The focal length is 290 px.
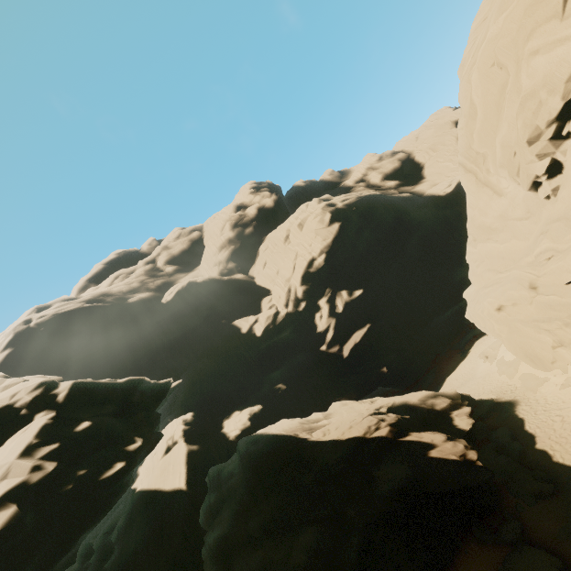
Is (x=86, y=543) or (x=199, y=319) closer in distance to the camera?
(x=86, y=543)

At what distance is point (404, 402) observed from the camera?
21.6m

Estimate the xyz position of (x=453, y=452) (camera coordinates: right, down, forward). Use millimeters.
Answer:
(8554, 8505, 14845)

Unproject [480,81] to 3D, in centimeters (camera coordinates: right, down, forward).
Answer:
(1398, -1463, 2105)

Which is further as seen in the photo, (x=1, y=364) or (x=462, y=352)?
(x=1, y=364)

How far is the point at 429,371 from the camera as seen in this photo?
48927 mm

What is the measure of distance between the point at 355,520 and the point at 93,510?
452 inches

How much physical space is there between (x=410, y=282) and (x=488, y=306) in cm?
3104

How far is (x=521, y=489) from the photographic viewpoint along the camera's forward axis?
566 inches

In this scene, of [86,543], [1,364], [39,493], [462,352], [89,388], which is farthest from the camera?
[1,364]

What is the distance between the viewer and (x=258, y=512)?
17153mm

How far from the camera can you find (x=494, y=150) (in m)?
22.1

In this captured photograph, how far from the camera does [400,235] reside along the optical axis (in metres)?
58.6

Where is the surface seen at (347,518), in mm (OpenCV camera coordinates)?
(3125, 11665, 14589)

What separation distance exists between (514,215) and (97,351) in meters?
68.7

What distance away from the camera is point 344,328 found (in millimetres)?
52733

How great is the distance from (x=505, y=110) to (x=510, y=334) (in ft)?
53.4

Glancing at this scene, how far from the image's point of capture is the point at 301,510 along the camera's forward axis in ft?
52.6

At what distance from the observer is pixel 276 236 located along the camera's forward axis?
65537mm

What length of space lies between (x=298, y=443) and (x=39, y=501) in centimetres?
1356

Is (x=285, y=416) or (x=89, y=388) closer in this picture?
(x=89, y=388)

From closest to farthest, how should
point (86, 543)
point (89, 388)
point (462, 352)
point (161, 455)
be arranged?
point (89, 388) → point (86, 543) → point (161, 455) → point (462, 352)

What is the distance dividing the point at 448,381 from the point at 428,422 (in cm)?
2718
